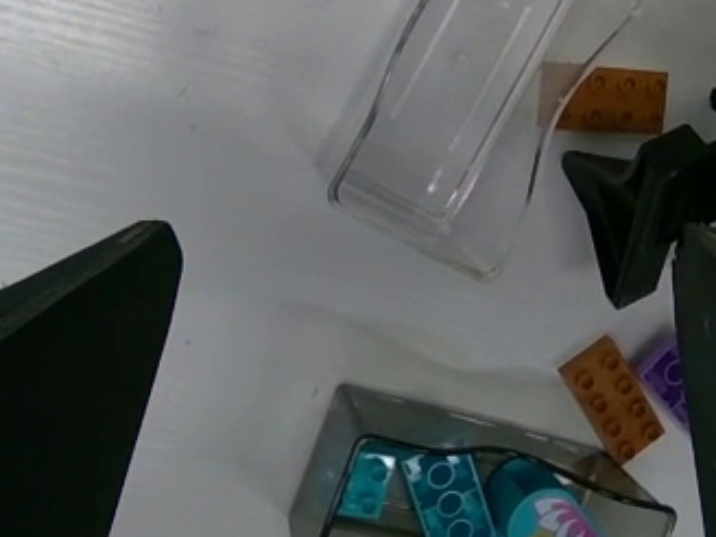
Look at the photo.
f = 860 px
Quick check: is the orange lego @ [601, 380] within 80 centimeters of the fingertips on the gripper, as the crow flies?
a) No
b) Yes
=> b
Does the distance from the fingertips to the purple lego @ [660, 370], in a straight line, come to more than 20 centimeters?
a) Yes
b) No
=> a
